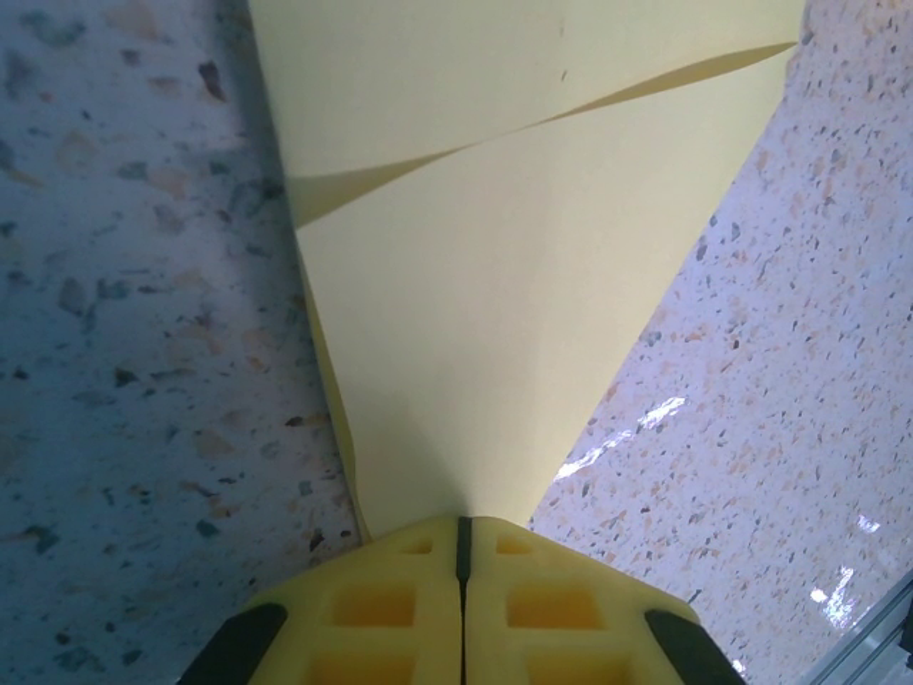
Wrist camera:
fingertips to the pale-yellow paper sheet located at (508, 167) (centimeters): 6
